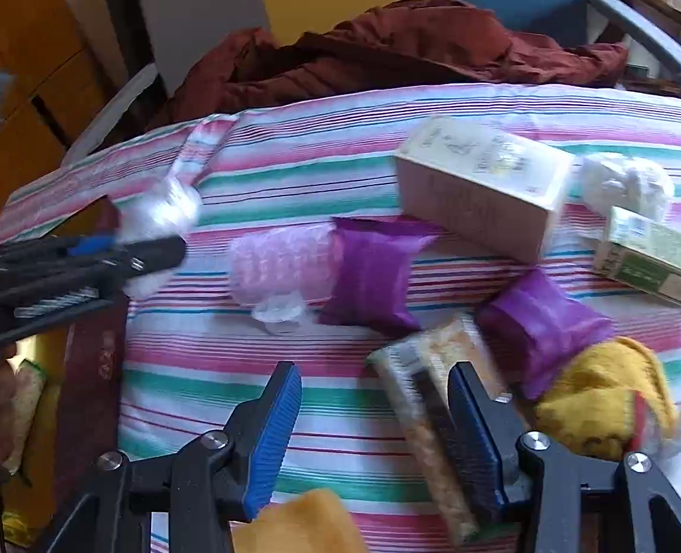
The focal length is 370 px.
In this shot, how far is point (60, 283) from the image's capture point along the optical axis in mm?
101

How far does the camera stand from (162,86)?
879mm

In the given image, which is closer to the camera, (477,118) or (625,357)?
(625,357)

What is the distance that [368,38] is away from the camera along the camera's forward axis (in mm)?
394

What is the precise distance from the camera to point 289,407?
0.106 m

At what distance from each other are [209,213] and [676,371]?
34.5cm

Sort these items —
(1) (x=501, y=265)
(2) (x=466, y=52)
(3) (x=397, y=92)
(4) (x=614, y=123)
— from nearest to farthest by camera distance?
(1) (x=501, y=265)
(4) (x=614, y=123)
(3) (x=397, y=92)
(2) (x=466, y=52)

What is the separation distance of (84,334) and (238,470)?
0.615ft

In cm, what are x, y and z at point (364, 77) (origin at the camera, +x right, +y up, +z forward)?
(2.4, 24.1, 39.7)

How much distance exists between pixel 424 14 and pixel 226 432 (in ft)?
1.588

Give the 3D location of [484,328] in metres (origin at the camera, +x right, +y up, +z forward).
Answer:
(0.069, -0.025, 0.165)

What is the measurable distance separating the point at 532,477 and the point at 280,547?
10.5 cm

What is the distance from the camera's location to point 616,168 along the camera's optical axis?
0.175 m

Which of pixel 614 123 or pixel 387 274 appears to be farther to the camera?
pixel 614 123

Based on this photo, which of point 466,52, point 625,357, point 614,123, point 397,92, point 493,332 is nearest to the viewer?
point 625,357

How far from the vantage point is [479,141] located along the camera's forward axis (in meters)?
0.189

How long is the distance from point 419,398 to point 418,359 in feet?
0.063

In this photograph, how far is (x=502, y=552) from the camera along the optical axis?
0.379 feet

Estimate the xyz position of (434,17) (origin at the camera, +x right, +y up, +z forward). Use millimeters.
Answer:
(109, 322, 361)

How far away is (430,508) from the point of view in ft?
0.451

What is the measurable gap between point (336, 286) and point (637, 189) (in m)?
0.193

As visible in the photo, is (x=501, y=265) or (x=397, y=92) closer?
(x=501, y=265)

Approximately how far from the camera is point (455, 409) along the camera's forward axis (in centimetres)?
10.3
